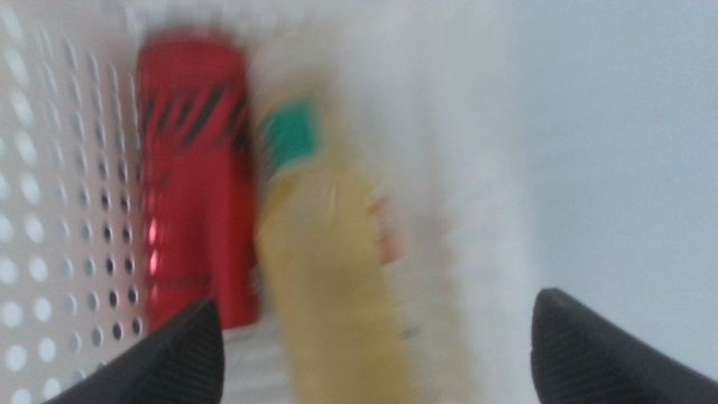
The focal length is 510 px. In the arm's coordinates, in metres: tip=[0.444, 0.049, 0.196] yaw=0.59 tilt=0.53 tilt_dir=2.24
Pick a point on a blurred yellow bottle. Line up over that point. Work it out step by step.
Blurred yellow bottle: pixel (331, 281)
Where the gripper would land: (385, 303)
Gap right in the picture ≈ -0.024 m
Gap up in the picture ≈ 0.011 m
Picture right, in the arm's axes = (cos(yaw), sin(yaw)) = (cos(0.59), sin(0.59)) = (0.831, 0.556)
Picture up, in the arm's axes = (-sin(yaw), cos(yaw)) = (-0.556, 0.831)
Move = gap right * picture right + gap up * picture up = -0.024 * (0.831, 0.556) + 0.011 * (-0.556, 0.831) = (-0.026, -0.004) m
Target = tip + move = (0.444, 0.049) + (-0.026, -0.004) = (0.418, 0.045) m
Length of the move = sqrt((-0.026)^2 + (-0.004)^2) = 0.026 m
Lined up before moving (within 0.02 m)? 0.026 >= 0.02, so no
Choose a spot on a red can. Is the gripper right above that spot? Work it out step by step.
Red can: pixel (196, 191)
Where the gripper would land: (385, 303)
Gap right in the picture ≈ -0.091 m
Gap up in the picture ≈ 0.058 m
Picture right, in the arm's axes = (cos(yaw), sin(yaw)) = (cos(0.59), sin(0.59)) = (0.831, 0.556)
Picture up, in the arm's axes = (-sin(yaw), cos(yaw)) = (-0.556, 0.831)
Move = gap right * picture right + gap up * picture up = -0.091 * (0.831, 0.556) + 0.058 * (-0.556, 0.831) = (-0.108, -0.002) m
Target = tip + move = (0.444, 0.049) + (-0.108, -0.002) = (0.336, 0.047) m
Length of the move = sqrt((-0.108)^2 + (-0.002)^2) = 0.108 m
Lined up (within 0.02 m)? 0.108 >= 0.02, so no
